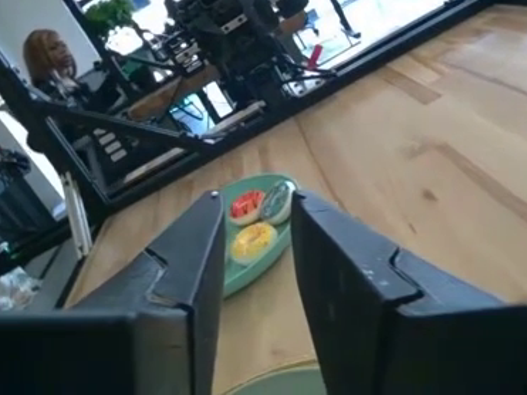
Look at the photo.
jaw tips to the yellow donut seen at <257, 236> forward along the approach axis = 0.293 m
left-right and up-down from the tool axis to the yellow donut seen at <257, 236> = 0.024 m right, 0.191 m down
